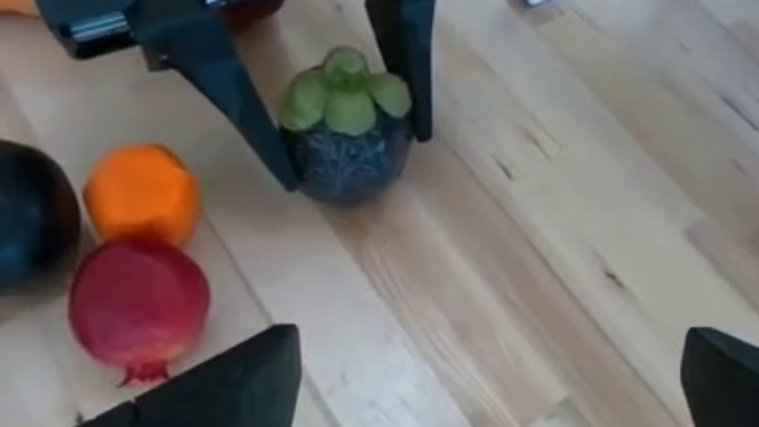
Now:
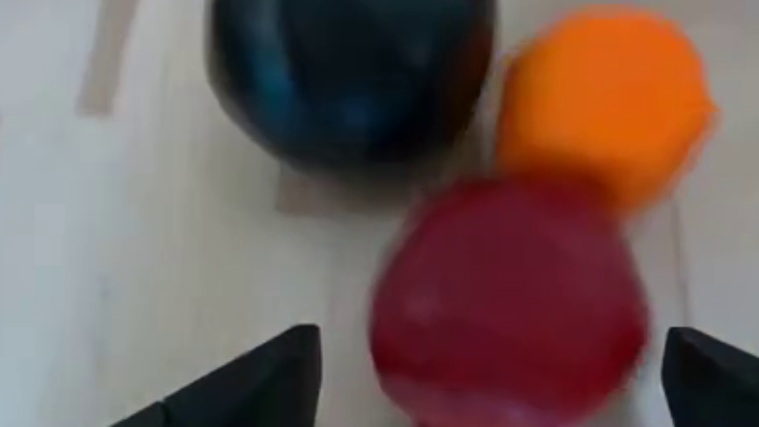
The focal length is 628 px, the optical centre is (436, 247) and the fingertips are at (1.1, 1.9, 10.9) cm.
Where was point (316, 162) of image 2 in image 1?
[3, 287]
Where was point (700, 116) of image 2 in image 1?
[186, 181]
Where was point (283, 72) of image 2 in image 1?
out of view
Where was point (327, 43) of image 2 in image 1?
out of view
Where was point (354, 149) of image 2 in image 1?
[24, 269]
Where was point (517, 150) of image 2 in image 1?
[108, 229]
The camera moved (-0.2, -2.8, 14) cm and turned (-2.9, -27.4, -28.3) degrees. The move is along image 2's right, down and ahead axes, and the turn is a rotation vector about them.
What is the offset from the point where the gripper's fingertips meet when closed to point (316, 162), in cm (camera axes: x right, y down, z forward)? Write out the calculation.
Match in image 1: (3, 287)
Lens distortion: too large to triangulate
Estimated depth ~ 11.4 cm
Right of the camera = (x - centre x) * depth / focal length = (316 - 436) * 11.4 / 628 = -2.2 cm
Down from the camera = (y - centre y) * depth / focal length = (162 - 247) * 11.4 / 628 = -1.5 cm
From the fingertips = (right, down, depth) - fingertips = (-2.2, -1.5, 11.4) - (1.1, 1.9, 10.9) = (-3.3, -3.4, 0.5) cm
Would the fingertips close on that exact spot? no
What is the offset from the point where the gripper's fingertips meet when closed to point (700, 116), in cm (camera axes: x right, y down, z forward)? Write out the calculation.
Match in image 1: (186, 181)
Lens distortion: small
With the camera's turn undone = (186, 181) rotated by (2.9, 27.4, 28.3) degrees = (552, 119)
Shift in x = 552 - 700 = -148 px
Pixels from centre = 552 - 436 = 116 px
Depth = (focal length * move right - pixels from centre * move ahead) / shift = (628 * (-0.2) - 116 * 14) / (-148) = (-125.6 - 1624) / (-148) = -1749.6 / (-148) = 11.8 cm
Right of the camera = (x - centre x) * depth / focal length = (700 - 436) * 11.8 / 628 = 5.0 cm
Down from the camera = (y - centre y) * depth / focal length = (116 - 247) * 11.8 / 628 = -2.5 cm
From the fingertips = (right, down, depth) - fingertips = (5.0, -2.5, 11.8) - (1.1, 1.9, 10.9) = (3.9, -4.4, 0.9) cm
Would the fingertips close on that exact spot? no
